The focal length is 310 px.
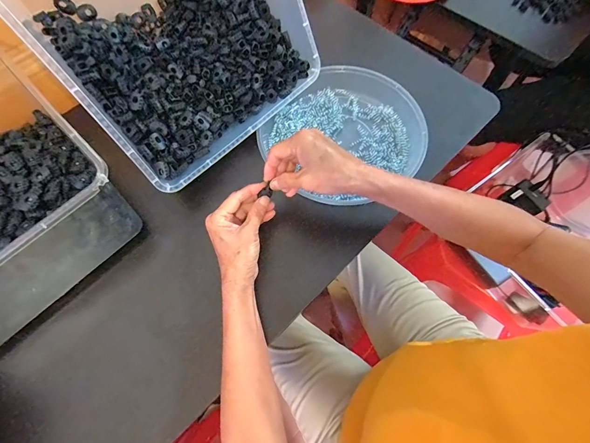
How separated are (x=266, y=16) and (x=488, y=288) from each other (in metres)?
0.66

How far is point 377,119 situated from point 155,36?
1.116 feet

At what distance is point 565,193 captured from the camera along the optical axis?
666 millimetres

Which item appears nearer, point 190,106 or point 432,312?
point 190,106

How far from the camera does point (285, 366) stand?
51.8 centimetres

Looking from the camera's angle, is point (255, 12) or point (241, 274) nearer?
point (241, 274)

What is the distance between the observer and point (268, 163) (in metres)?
0.36

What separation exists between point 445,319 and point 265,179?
406mm

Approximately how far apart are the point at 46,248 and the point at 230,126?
0.27m

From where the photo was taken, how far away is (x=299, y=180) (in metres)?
0.34

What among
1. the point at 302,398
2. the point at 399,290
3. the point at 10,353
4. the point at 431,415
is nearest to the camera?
the point at 431,415

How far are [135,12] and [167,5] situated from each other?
0.04 meters

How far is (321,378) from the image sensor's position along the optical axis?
1.691 ft

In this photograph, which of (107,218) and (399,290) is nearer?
(107,218)

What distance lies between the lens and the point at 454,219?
1.112ft

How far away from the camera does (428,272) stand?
0.73m

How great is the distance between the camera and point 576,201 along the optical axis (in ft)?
2.14

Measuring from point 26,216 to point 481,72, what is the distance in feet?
2.94

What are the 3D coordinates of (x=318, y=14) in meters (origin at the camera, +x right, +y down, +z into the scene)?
(0.047, -0.416, 0.617)

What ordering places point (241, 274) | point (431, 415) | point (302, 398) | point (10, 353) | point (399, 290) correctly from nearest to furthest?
point (431, 415) → point (241, 274) → point (10, 353) → point (302, 398) → point (399, 290)

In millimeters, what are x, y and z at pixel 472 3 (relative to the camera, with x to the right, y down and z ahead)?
(342, -421, 592)

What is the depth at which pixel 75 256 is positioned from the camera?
1.174ft

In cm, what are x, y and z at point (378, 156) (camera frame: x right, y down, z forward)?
(12.2, -9.5, 44.9)
